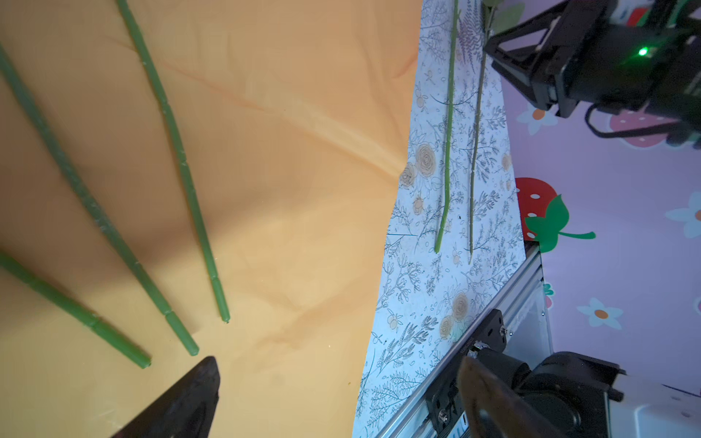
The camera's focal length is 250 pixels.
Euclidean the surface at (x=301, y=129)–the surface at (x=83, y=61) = 13.2 centimetres.
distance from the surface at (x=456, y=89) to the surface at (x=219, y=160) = 33.0 centimetres.
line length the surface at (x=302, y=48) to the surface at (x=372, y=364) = 29.3 centimetres.
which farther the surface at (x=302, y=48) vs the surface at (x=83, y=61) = The surface at (x=302, y=48).
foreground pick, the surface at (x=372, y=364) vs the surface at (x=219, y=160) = The surface at (x=219, y=160).
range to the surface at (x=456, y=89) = 34.2 centimetres.
